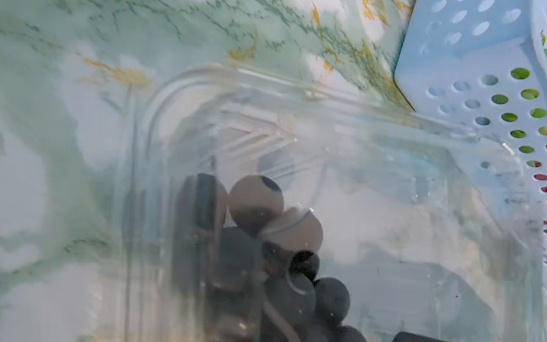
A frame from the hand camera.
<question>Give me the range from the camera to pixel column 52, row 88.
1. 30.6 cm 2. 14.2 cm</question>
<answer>2. 14.2 cm</answer>
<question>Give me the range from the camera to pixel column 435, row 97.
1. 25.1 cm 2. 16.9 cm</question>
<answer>1. 25.1 cm</answer>
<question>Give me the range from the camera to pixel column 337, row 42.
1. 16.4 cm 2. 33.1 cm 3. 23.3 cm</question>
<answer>3. 23.3 cm</answer>
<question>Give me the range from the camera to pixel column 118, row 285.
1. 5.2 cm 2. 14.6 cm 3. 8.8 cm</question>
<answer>2. 14.6 cm</answer>
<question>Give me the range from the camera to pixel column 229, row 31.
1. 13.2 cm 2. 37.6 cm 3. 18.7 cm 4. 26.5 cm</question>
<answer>3. 18.7 cm</answer>
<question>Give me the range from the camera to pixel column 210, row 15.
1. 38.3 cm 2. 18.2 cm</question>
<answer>2. 18.2 cm</answer>
